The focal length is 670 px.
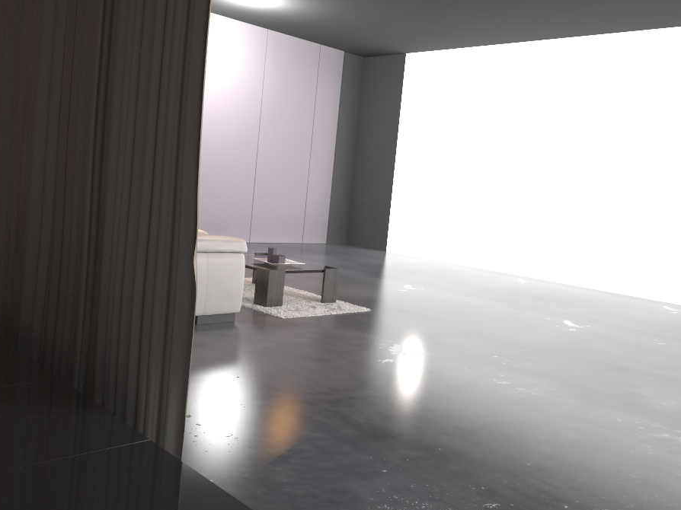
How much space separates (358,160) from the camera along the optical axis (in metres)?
10.8

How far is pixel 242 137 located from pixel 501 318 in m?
5.09

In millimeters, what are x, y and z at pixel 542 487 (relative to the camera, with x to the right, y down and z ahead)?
(667, 766, 2271)

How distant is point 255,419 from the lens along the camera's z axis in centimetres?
262

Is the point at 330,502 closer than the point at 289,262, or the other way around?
the point at 330,502

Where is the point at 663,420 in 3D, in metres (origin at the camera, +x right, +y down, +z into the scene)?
(1.47, 0.76, 3.14)

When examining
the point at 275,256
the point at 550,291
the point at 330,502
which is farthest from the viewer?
the point at 550,291

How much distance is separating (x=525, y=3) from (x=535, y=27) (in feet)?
3.31

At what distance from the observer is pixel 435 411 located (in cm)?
294

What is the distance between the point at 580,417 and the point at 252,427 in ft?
4.91

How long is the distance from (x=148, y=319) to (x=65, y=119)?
2.89ft

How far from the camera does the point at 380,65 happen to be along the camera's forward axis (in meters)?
10.4

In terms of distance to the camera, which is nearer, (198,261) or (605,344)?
(198,261)

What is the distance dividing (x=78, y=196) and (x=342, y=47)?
8349mm

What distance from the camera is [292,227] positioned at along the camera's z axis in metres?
10.1

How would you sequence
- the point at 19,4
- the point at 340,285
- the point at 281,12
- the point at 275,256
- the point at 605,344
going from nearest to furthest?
the point at 19,4 < the point at 605,344 < the point at 275,256 < the point at 340,285 < the point at 281,12

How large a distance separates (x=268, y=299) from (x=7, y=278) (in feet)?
7.58

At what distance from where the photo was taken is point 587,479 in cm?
237

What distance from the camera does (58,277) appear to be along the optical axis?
2368 mm

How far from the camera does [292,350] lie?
3.74 meters

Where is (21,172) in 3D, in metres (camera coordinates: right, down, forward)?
(-1.25, -0.32, 2.62)

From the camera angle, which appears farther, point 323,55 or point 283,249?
point 323,55

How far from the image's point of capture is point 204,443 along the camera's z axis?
7.71 feet
